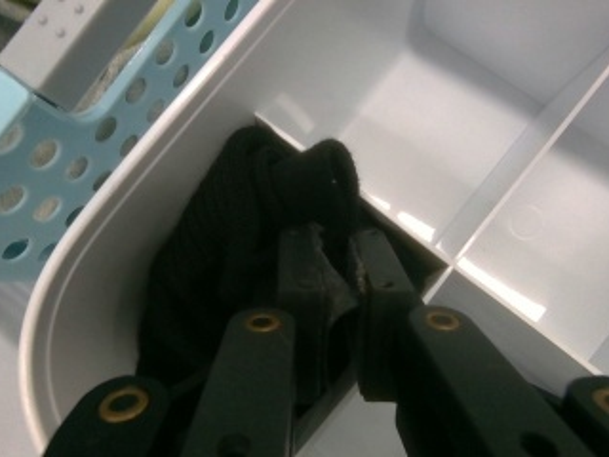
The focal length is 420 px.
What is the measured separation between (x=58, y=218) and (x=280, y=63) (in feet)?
0.279

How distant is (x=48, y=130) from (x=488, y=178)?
0.135m

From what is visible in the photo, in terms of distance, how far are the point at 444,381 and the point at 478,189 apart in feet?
0.339

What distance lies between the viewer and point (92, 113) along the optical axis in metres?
0.110

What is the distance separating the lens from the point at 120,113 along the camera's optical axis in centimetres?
12.1

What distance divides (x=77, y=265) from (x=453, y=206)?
119 millimetres

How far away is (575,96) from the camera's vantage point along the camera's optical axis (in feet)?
0.351

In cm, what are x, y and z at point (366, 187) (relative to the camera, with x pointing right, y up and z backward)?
(2.2, 1.5, -15.0)

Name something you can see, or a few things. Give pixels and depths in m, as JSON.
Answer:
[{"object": "black knitted cloth", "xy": [212, 237], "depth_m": 0.081}, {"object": "white divided organizer", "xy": [126, 218], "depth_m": 0.083}]

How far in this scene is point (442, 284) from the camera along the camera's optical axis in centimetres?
9.2

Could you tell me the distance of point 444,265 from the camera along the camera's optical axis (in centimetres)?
8.5

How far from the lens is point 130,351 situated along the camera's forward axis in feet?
0.277

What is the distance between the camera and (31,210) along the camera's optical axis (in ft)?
0.375

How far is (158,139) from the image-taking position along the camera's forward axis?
0.079 m

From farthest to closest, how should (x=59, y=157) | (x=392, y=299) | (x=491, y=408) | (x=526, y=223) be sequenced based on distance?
(x=526, y=223) > (x=59, y=157) > (x=392, y=299) > (x=491, y=408)

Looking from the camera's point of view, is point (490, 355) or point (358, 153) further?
point (358, 153)

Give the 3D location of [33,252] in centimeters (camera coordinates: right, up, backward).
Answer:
(-8.5, -0.8, -12.7)

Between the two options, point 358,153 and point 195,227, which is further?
point 358,153
